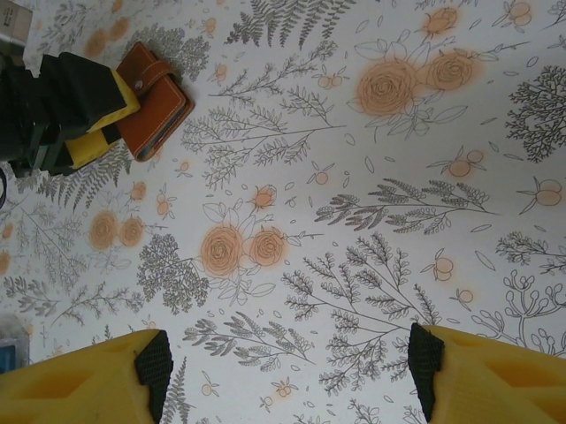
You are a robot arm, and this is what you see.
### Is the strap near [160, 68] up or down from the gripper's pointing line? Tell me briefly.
Go up.

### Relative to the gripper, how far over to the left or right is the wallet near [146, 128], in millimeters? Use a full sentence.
To line the gripper up with the wallet near [146, 128], it needs to move 129mm to the left.

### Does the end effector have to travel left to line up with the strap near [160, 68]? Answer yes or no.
Yes

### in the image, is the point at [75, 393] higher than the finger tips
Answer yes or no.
No.

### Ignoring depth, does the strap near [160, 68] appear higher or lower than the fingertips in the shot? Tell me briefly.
The strap near [160, 68] is higher in the shot.

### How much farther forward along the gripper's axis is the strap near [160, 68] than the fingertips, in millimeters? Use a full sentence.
Along the tool axis, the strap near [160, 68] sits beyond the tool tip by 281mm.

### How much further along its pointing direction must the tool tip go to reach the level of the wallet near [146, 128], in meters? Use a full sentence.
The gripper's remaining advance to be level with the wallet near [146, 128] is 0.25m.

